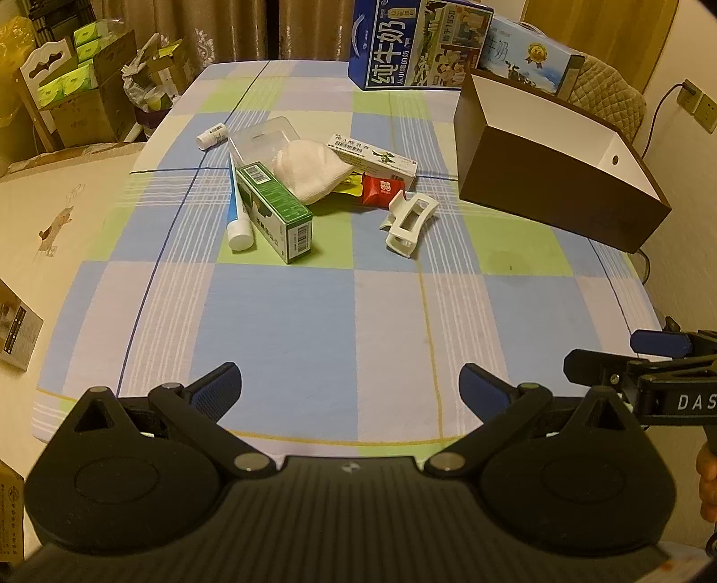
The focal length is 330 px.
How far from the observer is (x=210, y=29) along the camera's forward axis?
122.2 cm

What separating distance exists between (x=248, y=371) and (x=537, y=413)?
25.2 centimetres

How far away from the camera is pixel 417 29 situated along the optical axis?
0.504 m

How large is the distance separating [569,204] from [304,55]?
5.033ft

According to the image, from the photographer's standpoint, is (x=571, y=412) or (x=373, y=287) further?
(x=373, y=287)

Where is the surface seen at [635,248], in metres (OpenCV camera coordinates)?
(0.476, -0.060, 0.405)

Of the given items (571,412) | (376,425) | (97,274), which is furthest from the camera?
(97,274)

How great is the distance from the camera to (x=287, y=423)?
0.842 feet

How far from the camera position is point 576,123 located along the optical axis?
486 millimetres

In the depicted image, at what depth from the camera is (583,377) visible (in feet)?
0.477

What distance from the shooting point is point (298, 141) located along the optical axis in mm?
375

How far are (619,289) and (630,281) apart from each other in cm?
4.3

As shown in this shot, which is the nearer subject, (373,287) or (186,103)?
(373,287)

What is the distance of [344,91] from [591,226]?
0.516 metres

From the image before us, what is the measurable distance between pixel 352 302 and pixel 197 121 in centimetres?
44.9

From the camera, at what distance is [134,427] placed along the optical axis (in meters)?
0.063

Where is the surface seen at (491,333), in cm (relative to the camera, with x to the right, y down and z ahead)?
(14.4, 5.0, 31.9)

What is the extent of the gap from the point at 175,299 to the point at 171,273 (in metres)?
0.036

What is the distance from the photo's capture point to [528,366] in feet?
0.985

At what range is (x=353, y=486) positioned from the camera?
53mm

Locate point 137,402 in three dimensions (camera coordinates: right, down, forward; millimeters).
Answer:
(-63, 35, 80)

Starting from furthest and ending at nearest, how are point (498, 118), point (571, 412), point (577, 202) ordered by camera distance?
1. point (498, 118)
2. point (577, 202)
3. point (571, 412)
